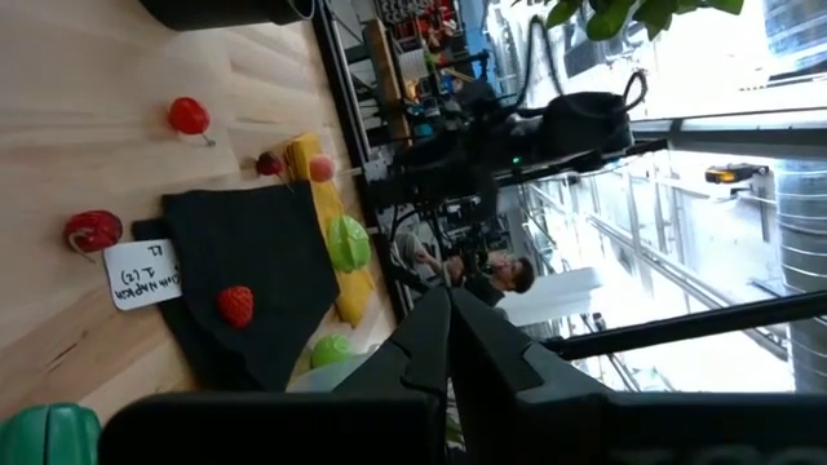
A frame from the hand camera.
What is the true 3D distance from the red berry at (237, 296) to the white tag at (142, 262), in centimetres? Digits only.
6.7
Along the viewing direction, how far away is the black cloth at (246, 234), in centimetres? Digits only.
33.7
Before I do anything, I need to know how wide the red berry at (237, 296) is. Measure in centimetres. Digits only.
2.2
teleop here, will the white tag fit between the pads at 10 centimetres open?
yes
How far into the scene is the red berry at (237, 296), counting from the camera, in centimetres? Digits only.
28.7
